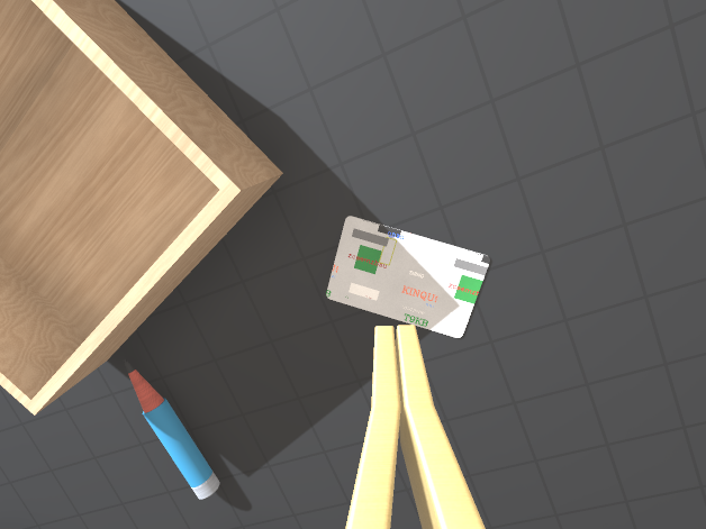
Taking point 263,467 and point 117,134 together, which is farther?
point 263,467

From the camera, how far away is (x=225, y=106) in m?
0.283

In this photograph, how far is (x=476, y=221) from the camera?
11.01 inches

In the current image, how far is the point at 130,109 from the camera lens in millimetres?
289

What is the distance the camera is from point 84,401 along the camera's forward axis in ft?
1.186

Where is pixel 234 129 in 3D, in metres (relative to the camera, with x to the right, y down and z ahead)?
(-0.066, -0.075, 0.277)

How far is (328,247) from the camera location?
11.72 inches

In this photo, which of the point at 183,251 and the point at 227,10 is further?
the point at 227,10

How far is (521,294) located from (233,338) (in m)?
0.182

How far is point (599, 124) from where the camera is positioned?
10.06 inches

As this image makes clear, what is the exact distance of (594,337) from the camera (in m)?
0.288

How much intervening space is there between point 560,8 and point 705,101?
8.4 centimetres

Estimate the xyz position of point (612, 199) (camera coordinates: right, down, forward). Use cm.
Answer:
(13.7, -3.4, 26.5)

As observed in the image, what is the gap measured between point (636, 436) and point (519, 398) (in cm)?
7.2

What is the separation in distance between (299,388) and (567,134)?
220 mm

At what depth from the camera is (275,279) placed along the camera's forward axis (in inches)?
12.17

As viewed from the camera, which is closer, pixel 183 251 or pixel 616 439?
pixel 183 251
